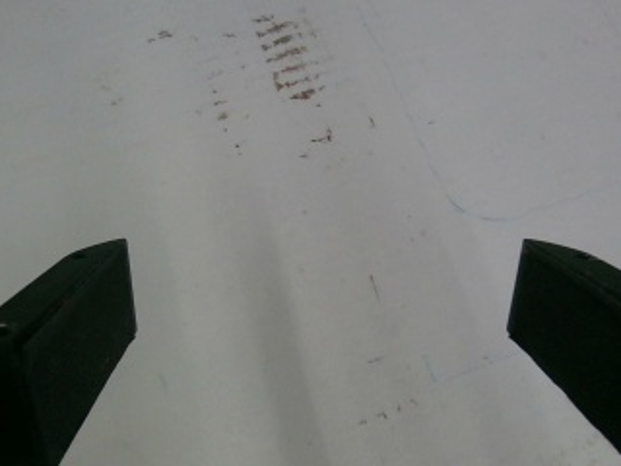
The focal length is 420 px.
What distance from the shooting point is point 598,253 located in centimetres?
26.6

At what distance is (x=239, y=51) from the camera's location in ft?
0.91

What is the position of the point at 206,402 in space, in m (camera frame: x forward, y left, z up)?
(0.215, 0.054, -0.088)

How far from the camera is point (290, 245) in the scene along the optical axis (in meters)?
0.24

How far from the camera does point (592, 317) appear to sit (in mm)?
78

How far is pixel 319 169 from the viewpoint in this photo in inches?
10.24

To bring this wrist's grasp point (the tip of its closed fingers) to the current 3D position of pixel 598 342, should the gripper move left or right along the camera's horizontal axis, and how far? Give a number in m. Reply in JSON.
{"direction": "right", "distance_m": 0.049}

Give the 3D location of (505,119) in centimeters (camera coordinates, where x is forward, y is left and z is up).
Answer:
(28.7, -12.8, 7.5)

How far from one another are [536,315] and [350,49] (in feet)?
0.80

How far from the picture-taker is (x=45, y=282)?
0.07 metres

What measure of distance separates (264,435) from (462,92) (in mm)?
246

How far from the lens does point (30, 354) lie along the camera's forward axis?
0.06 meters

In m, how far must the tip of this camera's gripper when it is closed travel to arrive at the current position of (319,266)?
0.13

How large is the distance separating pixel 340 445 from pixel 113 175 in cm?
19.7

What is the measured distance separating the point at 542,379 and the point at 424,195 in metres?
0.12

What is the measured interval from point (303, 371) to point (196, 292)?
72 millimetres

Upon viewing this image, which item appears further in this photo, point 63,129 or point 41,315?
point 63,129

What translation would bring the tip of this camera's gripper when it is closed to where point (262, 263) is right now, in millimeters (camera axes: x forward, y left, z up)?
(126, 29, -11)

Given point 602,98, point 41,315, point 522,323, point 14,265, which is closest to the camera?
point 41,315

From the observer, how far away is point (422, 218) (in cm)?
25.9

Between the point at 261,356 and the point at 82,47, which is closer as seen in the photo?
the point at 261,356

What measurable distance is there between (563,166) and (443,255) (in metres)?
0.11

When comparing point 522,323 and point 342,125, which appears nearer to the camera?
point 522,323

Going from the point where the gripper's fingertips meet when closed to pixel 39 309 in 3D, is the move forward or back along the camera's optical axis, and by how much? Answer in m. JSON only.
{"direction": "back", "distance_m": 0.048}

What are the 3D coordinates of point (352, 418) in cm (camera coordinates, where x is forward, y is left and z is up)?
(22.1, -2.1, -9.6)

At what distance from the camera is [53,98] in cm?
25.4

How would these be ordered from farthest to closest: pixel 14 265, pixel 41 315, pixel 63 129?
pixel 63 129 > pixel 14 265 > pixel 41 315
